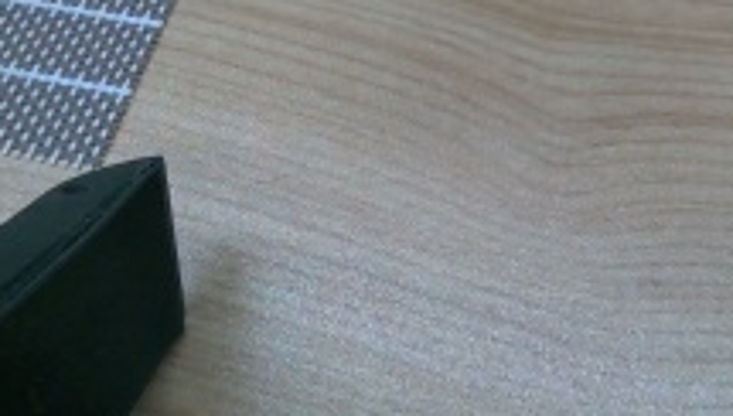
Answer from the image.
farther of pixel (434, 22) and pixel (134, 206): pixel (434, 22)
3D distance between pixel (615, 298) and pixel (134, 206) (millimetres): 61
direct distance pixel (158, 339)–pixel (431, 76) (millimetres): 54
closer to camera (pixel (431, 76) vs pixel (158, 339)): pixel (158, 339)
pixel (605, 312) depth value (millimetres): 97
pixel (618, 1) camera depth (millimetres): 113
